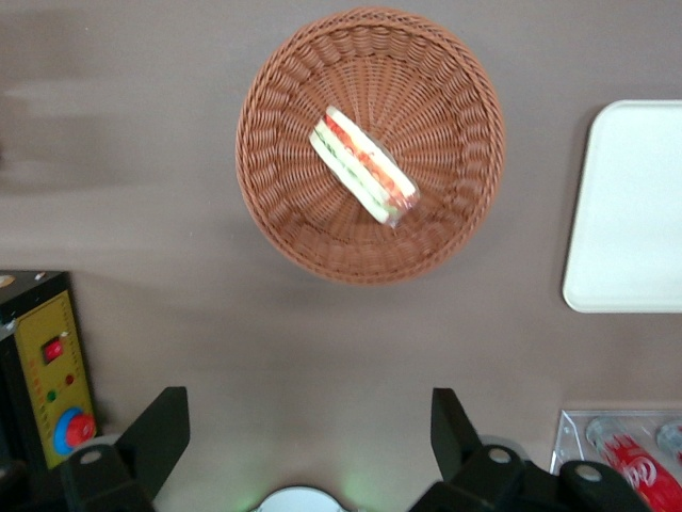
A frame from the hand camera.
Pixel (644, 68) — depth? Round it. -> The depth is 47 cm.
Report the depth value at pixel (366, 138). Round it. -> Somewhere near 42 cm.
What's the length of the vector from pixel (384, 27) to pixel (644, 68)? Round it. -> Around 31 cm, point to point.
For this image, determine the depth of pixel (128, 188). Round it. -> It's about 52 cm away.
farther from camera: pixel (342, 462) or pixel (540, 143)? -> Pixel (342, 462) is farther.
Judging from the image, how far is pixel (366, 138) from pixel (540, 143)? Round it. -> It comes to 23 cm.
Please compute the straight-line distance between pixel (128, 188) and pixel (90, 272). Round it. -> Somewhere around 13 cm.
is pixel (384, 27) behind pixel (90, 272) depth-wise
Reply YES or NO. -> NO
